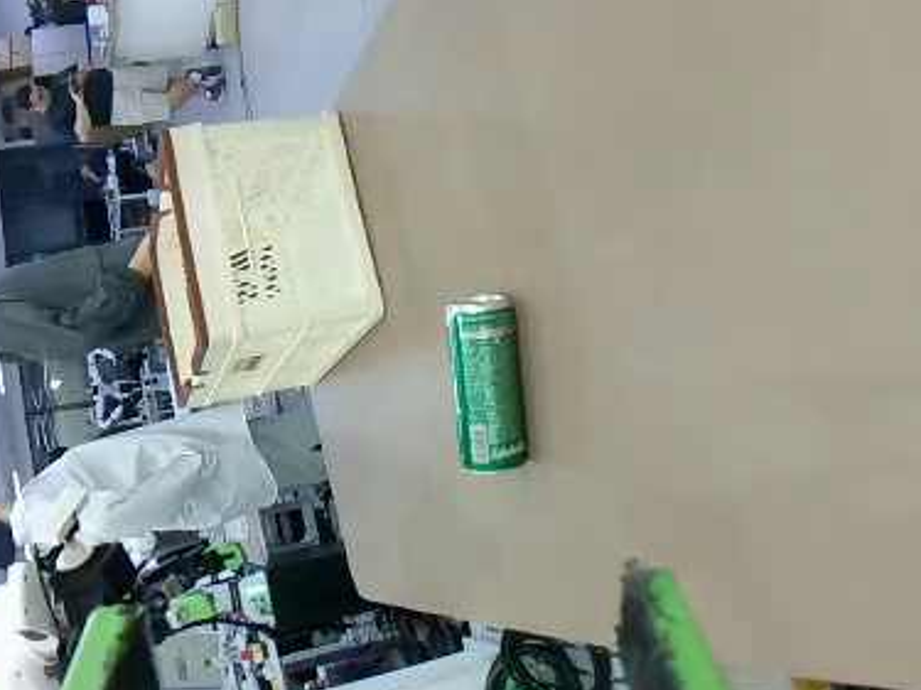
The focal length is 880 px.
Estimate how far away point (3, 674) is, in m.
0.763
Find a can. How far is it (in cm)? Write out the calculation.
Position in the image: (487, 384)
Endpoints: (478, 296), (496, 471)
Apparent size = sqrt((496 - 478)^2 + (471 - 296)^2) = 176 px
Actual size: about 13.9 cm
Distance from the camera = focal length * actual size / apparent size = 880 * 13.9 / 176 = 69.5 cm
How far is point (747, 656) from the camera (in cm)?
46.6
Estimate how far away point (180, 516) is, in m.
2.070
